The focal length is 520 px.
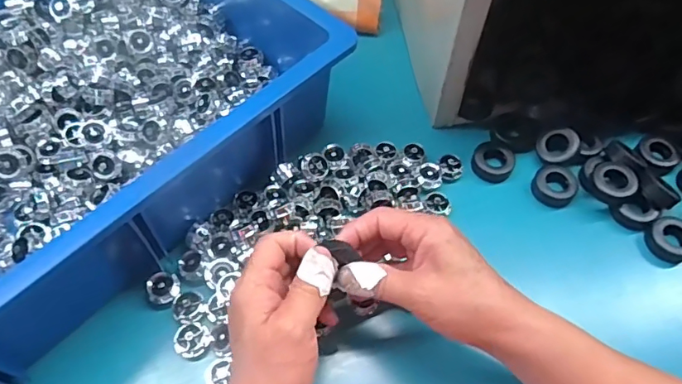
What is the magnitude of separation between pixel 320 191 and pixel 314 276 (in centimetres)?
13.5

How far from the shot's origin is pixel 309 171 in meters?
0.460

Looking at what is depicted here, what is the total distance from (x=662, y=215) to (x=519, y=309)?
222mm

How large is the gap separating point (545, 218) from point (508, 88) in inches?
5.27

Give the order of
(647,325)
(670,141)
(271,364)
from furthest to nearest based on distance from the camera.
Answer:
1. (670,141)
2. (647,325)
3. (271,364)

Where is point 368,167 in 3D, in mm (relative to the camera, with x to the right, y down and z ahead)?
(25, -22, 464)

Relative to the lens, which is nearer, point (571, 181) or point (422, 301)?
point (422, 301)

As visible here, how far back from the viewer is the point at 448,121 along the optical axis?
1.657 ft

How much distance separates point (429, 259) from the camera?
1.102 ft

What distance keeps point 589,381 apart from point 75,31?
0.518 meters

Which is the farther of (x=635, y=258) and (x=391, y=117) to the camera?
(x=391, y=117)

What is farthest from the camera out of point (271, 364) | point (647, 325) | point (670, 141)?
point (670, 141)

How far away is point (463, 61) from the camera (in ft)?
1.424

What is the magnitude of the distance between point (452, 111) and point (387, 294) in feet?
0.748

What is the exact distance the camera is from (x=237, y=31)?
0.530 m

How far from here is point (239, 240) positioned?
0.415 m

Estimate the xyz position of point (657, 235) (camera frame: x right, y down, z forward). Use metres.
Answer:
(0.267, 0.037, 0.438)

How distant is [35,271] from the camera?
0.312m

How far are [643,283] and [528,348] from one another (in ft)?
0.596

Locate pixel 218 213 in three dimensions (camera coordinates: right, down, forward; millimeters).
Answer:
(-103, 18, 437)

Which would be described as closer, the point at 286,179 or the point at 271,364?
the point at 271,364

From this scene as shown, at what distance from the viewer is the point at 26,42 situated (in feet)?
1.517

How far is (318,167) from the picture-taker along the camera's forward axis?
463mm
